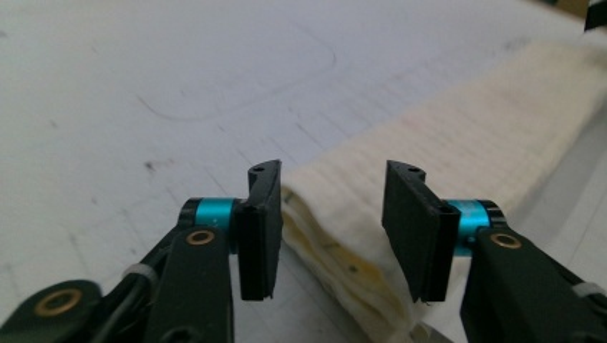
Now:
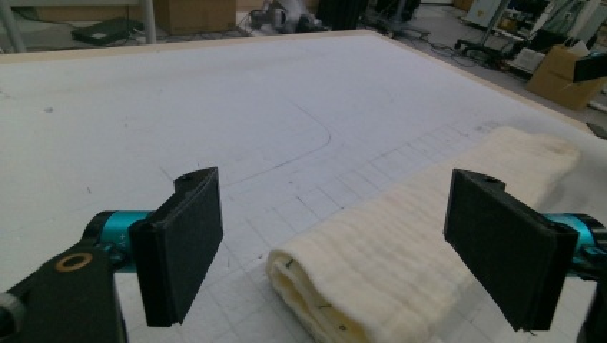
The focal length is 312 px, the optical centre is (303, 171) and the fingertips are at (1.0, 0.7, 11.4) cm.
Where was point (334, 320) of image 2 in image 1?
[342, 261]
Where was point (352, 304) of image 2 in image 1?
[366, 243]
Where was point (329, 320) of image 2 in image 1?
[337, 261]
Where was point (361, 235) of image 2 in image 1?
[374, 163]
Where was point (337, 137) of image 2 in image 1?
[343, 59]
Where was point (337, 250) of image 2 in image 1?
[345, 181]
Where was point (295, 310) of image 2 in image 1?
[297, 251]
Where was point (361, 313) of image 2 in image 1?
[377, 253]
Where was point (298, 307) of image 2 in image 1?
[300, 247]
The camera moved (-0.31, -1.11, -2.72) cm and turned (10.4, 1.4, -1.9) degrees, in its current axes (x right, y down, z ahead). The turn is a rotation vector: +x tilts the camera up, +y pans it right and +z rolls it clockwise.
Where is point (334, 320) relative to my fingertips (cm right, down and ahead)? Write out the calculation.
Match in image 1: (342, 261)
Lens distortion: small
Without the rotation = (342, 261) rotated by (-10.4, -1.4, 1.9) degrees = (333, 327)
Shift in y = 327 - 320 = 7 px, too small to triangulate
Estimated depth ≈ 13.0 cm
Right of the camera = (x - centre x) * depth / focal length = (334 - 303) * 13.0 / 312 = 1.3 cm
Down from the camera = (y - centre y) * depth / focal length = (320 - 171) * 13.0 / 312 = 6.2 cm
Offset = (right, down, depth) - fingertips = (1.3, 6.2, 13.0) - (1.0, 0.7, 11.4) = (0.3, 5.5, 1.6) cm
Would the fingertips close on that exact spot? no
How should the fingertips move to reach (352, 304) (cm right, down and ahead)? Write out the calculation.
Match in image 1: (366, 243)
Lens distortion: small
Without the rotation = (366, 243) rotated by (-10.4, -1.4, 1.9) degrees = (358, 308)
Shift in x = 358 - 352 = 6 px, too small to triangulate
Estimated depth ≈ 12.6 cm
Right of the camera = (x - centre x) * depth / focal length = (352 - 303) * 12.6 / 312 = 2.0 cm
Down from the camera = (y - centre y) * depth / focal length = (304 - 171) * 12.6 / 312 = 5.4 cm
Offset = (right, down, depth) - fingertips = (2.0, 5.4, 12.6) - (1.0, 0.7, 11.4) = (1.0, 4.7, 1.2) cm
Would the fingertips close on that exact spot? no
